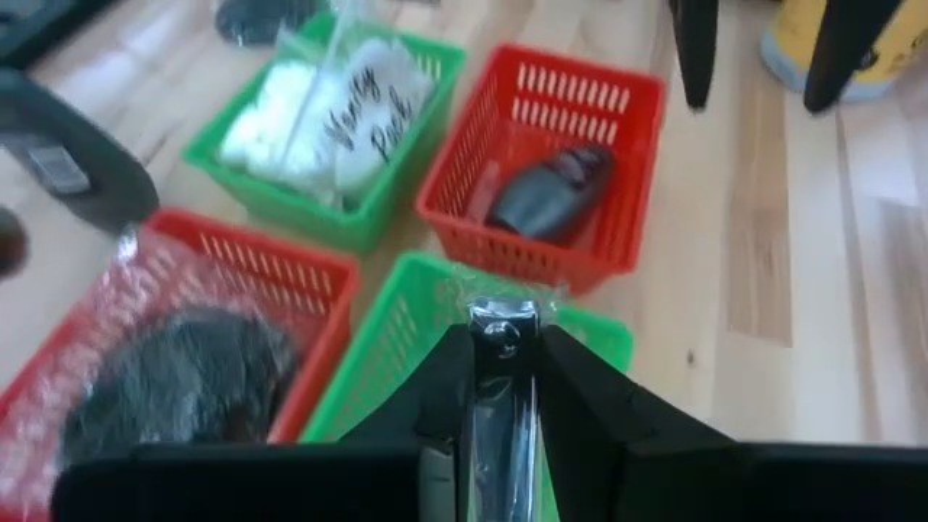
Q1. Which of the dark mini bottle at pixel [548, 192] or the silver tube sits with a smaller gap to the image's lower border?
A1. The silver tube.

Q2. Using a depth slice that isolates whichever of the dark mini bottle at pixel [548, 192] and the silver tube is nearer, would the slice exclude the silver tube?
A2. No.

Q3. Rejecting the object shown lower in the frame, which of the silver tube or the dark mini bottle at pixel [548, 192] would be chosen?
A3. The dark mini bottle.

